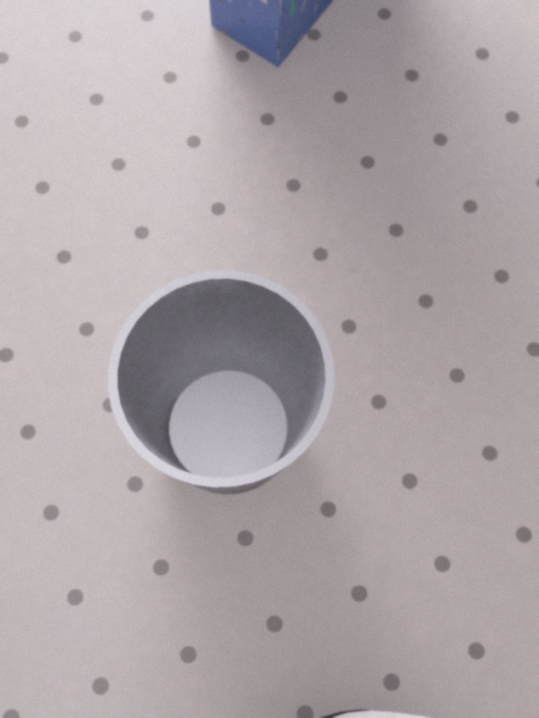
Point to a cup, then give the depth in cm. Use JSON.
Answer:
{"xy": [221, 380], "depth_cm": 42.3}

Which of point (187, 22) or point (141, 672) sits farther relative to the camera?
point (187, 22)

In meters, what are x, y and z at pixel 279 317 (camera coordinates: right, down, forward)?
(0.004, -0.015, 0.371)

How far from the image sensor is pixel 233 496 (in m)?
0.41

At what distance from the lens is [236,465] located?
41.2 cm

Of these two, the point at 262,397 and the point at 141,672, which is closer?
the point at 141,672

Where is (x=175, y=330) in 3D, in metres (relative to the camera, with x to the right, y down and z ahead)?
(-0.034, -0.010, 0.381)

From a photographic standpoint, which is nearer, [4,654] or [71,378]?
[4,654]

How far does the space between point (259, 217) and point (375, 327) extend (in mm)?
69

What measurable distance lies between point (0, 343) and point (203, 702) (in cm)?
16.5

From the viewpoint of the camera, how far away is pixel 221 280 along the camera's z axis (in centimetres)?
36.1

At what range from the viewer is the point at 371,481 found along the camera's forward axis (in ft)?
1.36

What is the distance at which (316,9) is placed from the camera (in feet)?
1.54

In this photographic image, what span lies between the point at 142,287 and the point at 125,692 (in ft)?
0.53

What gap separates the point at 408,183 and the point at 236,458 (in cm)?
14.3

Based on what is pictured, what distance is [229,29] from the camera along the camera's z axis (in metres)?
0.47

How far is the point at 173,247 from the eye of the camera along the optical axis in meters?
0.45

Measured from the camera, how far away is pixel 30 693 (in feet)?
1.28
